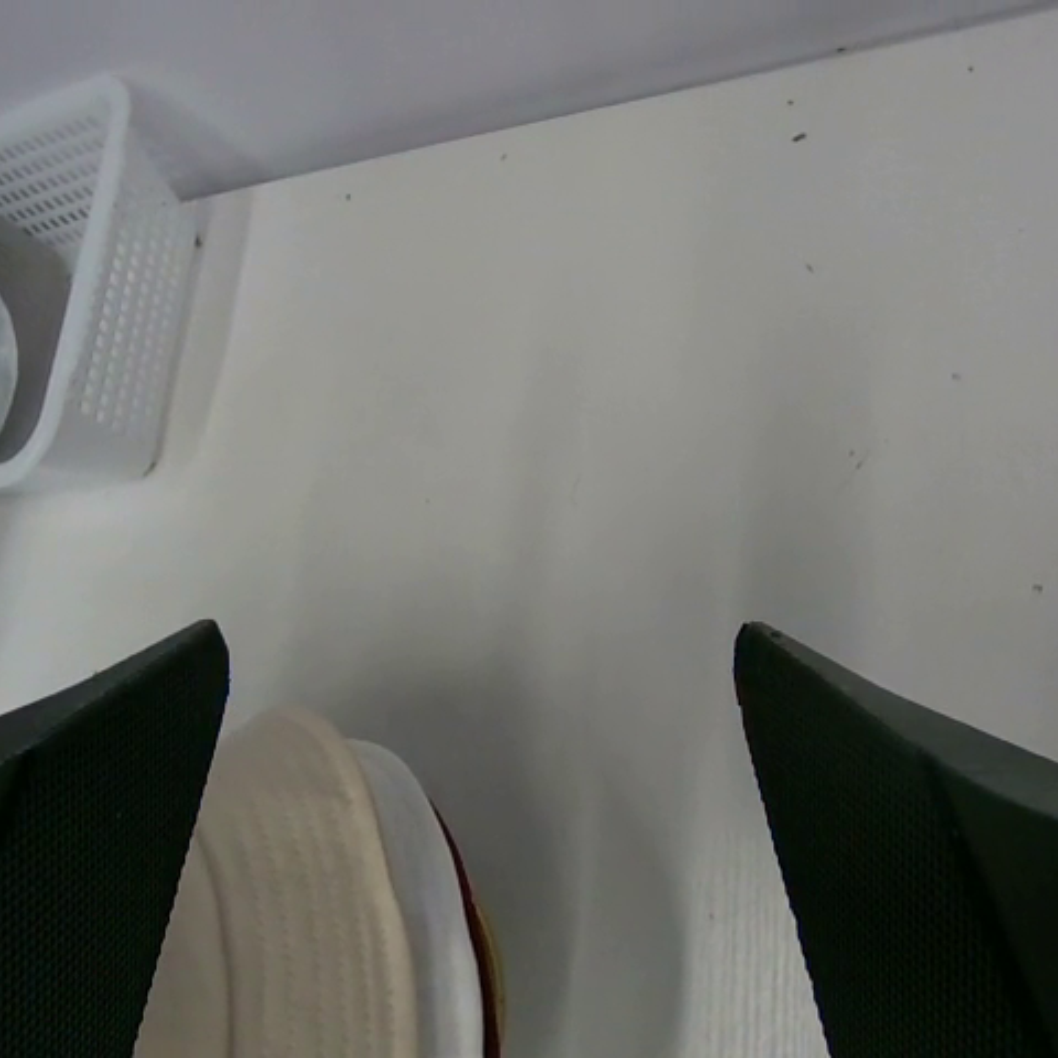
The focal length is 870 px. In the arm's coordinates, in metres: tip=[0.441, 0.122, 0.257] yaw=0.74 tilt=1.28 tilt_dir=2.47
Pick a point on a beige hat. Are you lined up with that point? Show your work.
Beige hat: at (287, 959)
Spot straight below the gripper: (760, 757)
Error right in the picture ≈ -0.094 m
Error up in the picture ≈ -0.063 m
Picture right, in the arm's axes = (cos(yaw), sin(yaw)) = (cos(0.74), sin(0.74)) = (0.738, 0.674)
Picture up, in the arm's axes = (-sin(yaw), cos(yaw)) = (-0.674, 0.738)
Move = error right × picture right + error up × picture up = -0.094 × (0.738, 0.674) + (-0.063) × (-0.674, 0.738) = (-0.027, -0.110) m
Target = tip + move = (0.441, 0.122) + (-0.027, -0.110) = (0.414, 0.012) m
Length of the move = √((-0.027)² + (-0.110)²) = 0.113 m
Lined up (within 0.02 m)? 0.113 ≥ 0.02, so no
